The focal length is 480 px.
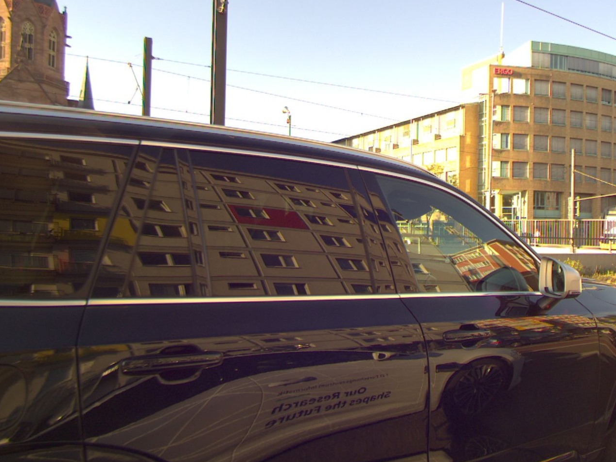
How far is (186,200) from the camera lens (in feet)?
4.90

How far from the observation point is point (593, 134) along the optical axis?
6352 cm

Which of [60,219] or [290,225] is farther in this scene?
[290,225]

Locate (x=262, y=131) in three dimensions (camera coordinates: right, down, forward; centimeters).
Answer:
(-17, -35, 175)

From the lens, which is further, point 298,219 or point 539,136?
point 539,136

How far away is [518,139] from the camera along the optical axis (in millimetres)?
61057

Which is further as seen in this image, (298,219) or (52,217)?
(298,219)

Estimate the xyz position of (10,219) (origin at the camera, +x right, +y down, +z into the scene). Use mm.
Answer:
(-747, -29, 1238)

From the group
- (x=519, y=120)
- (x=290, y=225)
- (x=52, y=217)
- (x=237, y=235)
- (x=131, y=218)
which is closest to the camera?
(x=52, y=217)

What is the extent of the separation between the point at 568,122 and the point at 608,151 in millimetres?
8224

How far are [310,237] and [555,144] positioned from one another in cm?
6970

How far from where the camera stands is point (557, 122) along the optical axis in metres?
61.8

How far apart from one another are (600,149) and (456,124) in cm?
1978

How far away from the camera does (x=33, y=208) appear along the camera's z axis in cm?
130

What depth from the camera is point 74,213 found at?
133 cm

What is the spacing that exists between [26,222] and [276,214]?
671 millimetres

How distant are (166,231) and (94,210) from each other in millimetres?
197

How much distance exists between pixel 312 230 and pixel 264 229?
16cm

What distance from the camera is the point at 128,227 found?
4.48 ft

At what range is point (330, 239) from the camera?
1773 mm

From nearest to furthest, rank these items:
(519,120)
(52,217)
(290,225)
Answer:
(52,217)
(290,225)
(519,120)

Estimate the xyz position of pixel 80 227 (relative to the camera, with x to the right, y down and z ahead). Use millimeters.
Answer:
(-599, -8, 1293)

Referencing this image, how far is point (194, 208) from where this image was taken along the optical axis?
1.46m
